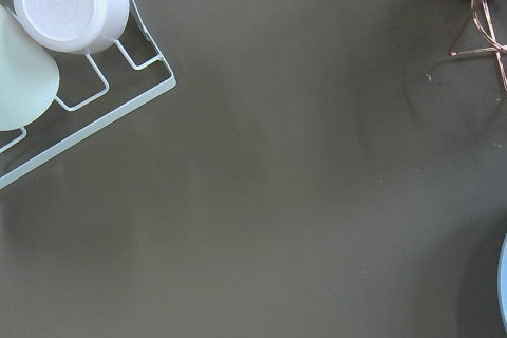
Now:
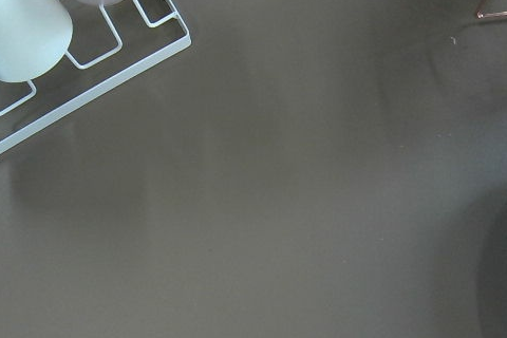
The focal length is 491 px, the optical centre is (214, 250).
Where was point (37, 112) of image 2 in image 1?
[28, 153]
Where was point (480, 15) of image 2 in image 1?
[453, 53]
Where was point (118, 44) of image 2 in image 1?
[105, 87]
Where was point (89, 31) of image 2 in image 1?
[77, 74]
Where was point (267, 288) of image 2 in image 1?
[253, 322]
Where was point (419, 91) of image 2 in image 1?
[397, 127]
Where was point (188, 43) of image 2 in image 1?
[173, 84]
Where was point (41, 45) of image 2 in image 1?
[29, 96]
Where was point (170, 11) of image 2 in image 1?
[155, 53]
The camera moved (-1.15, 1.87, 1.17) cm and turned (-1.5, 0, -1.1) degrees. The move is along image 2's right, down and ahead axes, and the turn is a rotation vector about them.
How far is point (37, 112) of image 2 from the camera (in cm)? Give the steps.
Same point in image 1: (28, 153)
Lens distortion: small
With the camera's turn undone = (28, 153) rotated by (1.5, 0, 1.1) degrees = (29, 136)
Parallax in y = 136 - 112 = 24 px
Pixels from centre = 136 - 250 = -114 px
Depth = (focal length * move down - pixels from centre * move ahead) / parallax = (491 * 1.87 - (-114) * 1.17) / 24 = (918.17 - (-133.38)) / 24 = 1051.55 / 24 = 43.8 cm
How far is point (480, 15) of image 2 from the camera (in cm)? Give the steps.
Same point in image 1: (453, 53)
Lens distortion: small
With the camera's turn undone = (453, 53) rotated by (1.5, 0, 1.1) degrees = (459, 43)
Parallax in y = 43 - 15 = 28 px
Pixels from centre = 43 - 250 = -207 px
Depth = (focal length * move down - pixels from centre * move ahead) / parallax = (491 * 1.87 - (-207) * 1.17) / 28 = (918.17 - (-242.19)) / 28 = 1160.36 / 28 = 41.4 cm
